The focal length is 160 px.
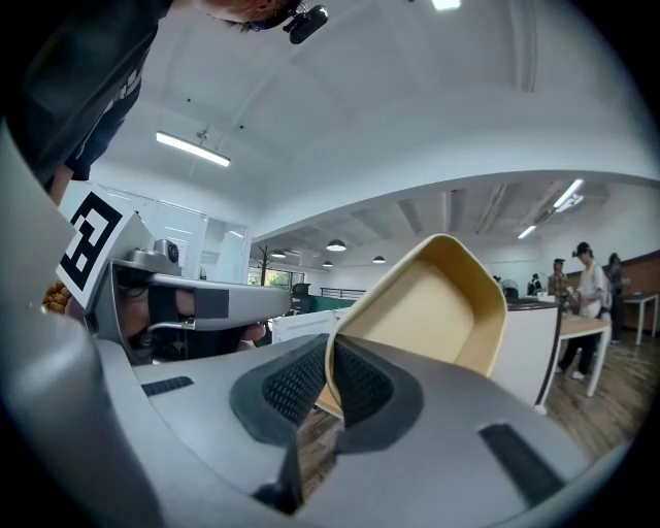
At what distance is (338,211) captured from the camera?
6.669 ft

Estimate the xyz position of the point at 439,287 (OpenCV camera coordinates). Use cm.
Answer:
(11.1, 2.6, 14.0)

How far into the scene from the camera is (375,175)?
1654mm

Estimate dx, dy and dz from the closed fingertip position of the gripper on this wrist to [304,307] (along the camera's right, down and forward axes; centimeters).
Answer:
(-31.9, 51.1, 172.6)

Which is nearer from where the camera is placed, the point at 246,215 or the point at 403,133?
the point at 403,133

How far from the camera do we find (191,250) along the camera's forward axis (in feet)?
8.02

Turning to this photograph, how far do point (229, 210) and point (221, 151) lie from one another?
1.28m

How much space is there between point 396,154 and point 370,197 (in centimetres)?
62.4

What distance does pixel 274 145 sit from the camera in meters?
2.52

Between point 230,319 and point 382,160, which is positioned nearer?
point 230,319

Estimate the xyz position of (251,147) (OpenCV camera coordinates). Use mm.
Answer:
(-1583, -2236, 2464)

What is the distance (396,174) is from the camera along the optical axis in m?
1.49

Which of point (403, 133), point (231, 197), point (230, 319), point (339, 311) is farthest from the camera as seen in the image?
point (231, 197)

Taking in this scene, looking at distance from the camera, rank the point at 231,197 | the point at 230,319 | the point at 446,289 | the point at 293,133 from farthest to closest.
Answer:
the point at 231,197
the point at 293,133
the point at 446,289
the point at 230,319

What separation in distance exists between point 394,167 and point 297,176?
189.9 centimetres

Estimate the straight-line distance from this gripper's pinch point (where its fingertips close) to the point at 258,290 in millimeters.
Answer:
59

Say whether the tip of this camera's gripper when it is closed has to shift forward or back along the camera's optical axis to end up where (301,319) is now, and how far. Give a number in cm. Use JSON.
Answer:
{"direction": "forward", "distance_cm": 55.0}

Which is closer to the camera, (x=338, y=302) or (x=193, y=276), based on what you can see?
(x=338, y=302)

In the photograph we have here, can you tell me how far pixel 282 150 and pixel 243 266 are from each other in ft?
8.52

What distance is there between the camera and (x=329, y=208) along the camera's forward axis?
6.672 feet

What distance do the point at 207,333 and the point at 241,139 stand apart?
11.626 feet

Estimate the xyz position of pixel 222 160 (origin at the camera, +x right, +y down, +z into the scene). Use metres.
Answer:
(-1.612, -1.493, 1.777)

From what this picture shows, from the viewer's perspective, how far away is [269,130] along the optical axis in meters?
2.18

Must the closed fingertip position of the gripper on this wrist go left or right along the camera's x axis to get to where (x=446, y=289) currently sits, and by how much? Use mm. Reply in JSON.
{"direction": "right", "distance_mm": 127}

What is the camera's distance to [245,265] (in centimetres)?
327.4

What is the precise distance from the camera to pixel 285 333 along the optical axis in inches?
22.90

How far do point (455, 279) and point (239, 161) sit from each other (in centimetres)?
398.8
